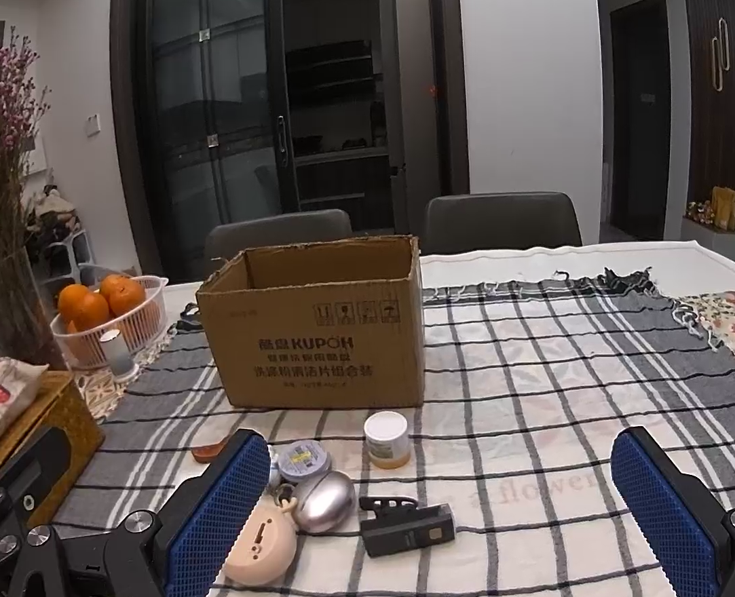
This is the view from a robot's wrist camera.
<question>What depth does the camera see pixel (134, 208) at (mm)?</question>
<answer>1749 mm.</answer>
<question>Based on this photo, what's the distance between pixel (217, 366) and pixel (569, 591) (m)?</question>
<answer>0.398 m.</answer>
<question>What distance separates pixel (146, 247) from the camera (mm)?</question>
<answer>1851 mm.</answer>
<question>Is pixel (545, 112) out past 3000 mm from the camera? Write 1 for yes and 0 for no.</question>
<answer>0</answer>
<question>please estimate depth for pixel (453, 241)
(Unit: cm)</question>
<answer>92.5 cm.</answer>
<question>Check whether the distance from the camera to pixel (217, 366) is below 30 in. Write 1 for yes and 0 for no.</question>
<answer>1</answer>
